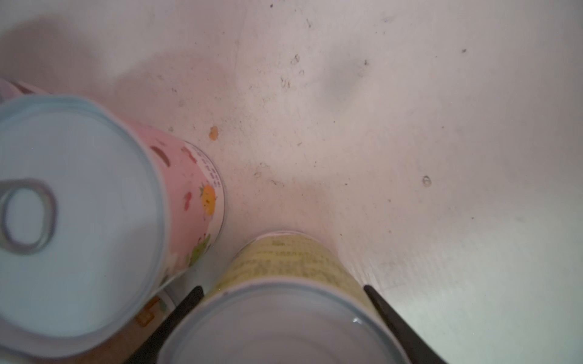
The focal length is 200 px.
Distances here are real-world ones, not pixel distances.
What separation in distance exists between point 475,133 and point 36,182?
19.7cm

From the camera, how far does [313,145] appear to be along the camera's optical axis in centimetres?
12.0

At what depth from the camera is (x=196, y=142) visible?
12.4 cm

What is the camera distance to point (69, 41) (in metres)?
0.129

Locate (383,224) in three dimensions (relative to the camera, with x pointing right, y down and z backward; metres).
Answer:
(0.060, 0.023, -0.118)

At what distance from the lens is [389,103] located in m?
0.119

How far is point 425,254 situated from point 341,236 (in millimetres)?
49

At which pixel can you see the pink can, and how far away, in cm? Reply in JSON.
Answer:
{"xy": [186, 202], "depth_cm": 7.5}

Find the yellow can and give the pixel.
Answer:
(284, 261)

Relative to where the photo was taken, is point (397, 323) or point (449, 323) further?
point (449, 323)

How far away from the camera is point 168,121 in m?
0.125

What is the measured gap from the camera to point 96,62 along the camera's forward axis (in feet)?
0.420

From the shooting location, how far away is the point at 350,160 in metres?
0.119

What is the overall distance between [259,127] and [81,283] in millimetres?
98

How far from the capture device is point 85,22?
12.9cm

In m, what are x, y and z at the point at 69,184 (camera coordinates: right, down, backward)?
(-0.067, 0.001, -0.065)

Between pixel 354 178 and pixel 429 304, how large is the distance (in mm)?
79

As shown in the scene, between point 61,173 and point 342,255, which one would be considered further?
point 342,255
